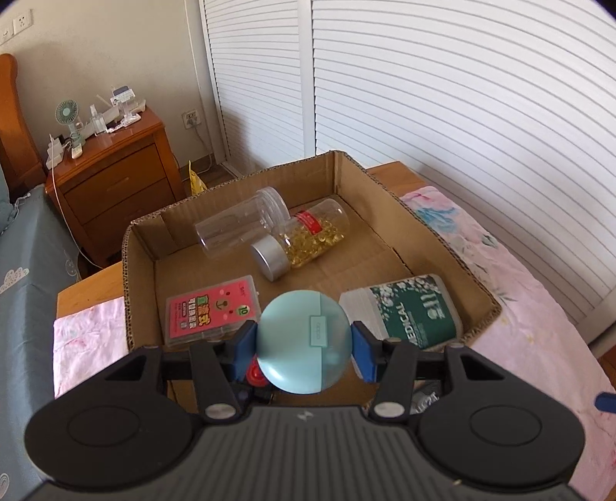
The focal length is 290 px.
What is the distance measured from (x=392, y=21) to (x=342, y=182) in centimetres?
33.1

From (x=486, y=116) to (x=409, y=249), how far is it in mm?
283

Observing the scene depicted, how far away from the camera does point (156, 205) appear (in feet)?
3.22

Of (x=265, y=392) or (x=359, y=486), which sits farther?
(x=265, y=392)

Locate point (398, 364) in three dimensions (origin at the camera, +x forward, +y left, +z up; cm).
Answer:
(8.2, -2.9, -3.3)

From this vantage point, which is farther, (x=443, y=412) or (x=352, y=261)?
(x=352, y=261)

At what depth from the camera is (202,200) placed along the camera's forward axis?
0.919ft

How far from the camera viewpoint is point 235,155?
1.32 metres

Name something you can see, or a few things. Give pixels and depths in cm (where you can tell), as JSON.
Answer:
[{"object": "box", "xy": [371, 194], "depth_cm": 28.7}, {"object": "pink packet", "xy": [210, 314], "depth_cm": 23.3}, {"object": "round pale-blue case", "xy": [304, 341], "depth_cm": 13.0}, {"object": "clear jar", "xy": [308, 239]}]

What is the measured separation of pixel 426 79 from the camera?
376 millimetres

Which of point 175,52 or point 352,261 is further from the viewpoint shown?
point 175,52

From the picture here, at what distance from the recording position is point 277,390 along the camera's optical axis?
0.634ft

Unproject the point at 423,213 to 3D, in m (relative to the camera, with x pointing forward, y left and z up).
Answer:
(0.340, -0.152, 0.058)

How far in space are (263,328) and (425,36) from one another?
1.576ft

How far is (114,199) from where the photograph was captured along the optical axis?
2.758 ft

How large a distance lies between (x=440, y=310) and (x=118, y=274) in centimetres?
35.2

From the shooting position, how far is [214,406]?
0.06 metres

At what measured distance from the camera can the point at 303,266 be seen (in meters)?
0.28
